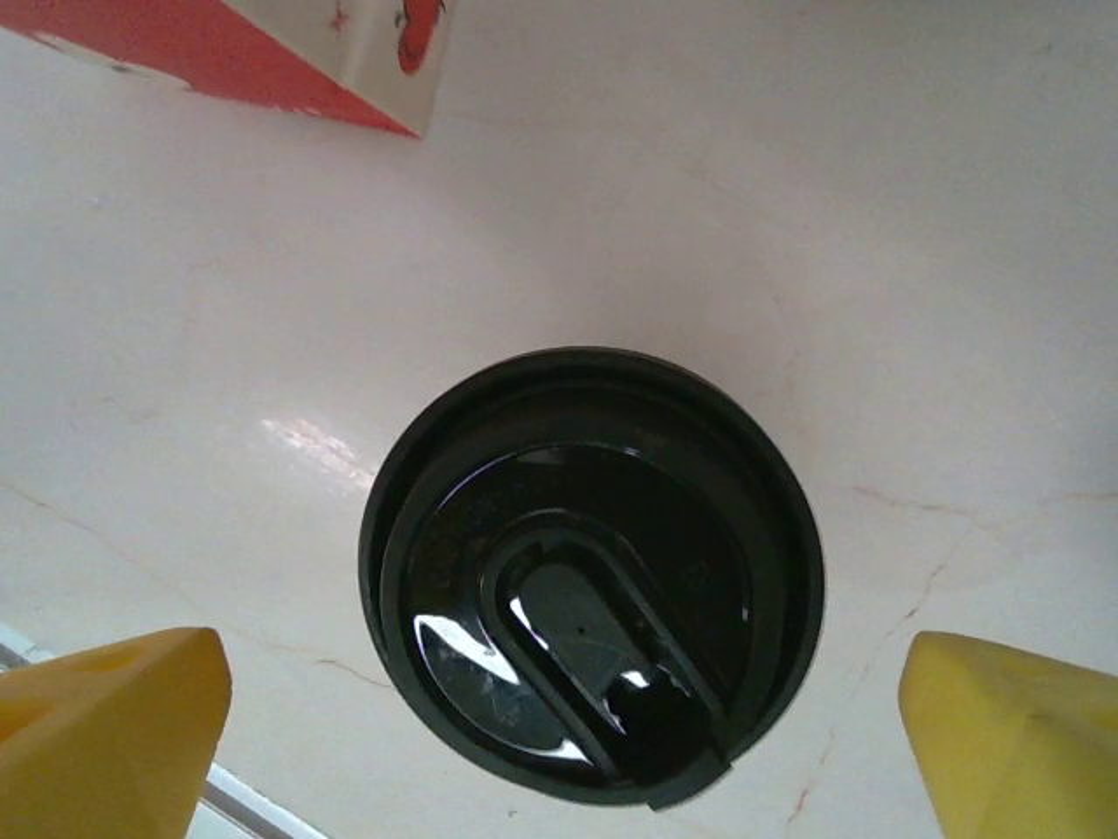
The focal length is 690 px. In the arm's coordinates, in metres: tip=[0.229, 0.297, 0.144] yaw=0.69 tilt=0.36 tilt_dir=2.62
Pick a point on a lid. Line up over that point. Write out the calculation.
Lid: at (591, 560)
Spot straight below the gripper: (581, 604)
Gap right in the image ≈ 0.002 m
Gap up in the image ≈ 0.007 m
Image right, in the arm's axes = (cos(yaw), sin(yaw)) = (cos(0.69), sin(0.69)) = (0.771, 0.637)
Image up, in the arm's axes = (-sin(yaw), cos(yaw)) = (-0.637, 0.771)
Move = gap right × image right + gap up × image up = 0.002 × (0.771, 0.637) + 0.007 × (-0.637, 0.771) = (-0.003, 0.007) m
Target = tip + move = (0.229, 0.297) + (-0.003, 0.007) = (0.226, 0.304) m
Distance to move = √((-0.003)² + 0.007²) = 0.008 m
Lined up already (within 0.02 m)? 0.008 < 0.02, so yes
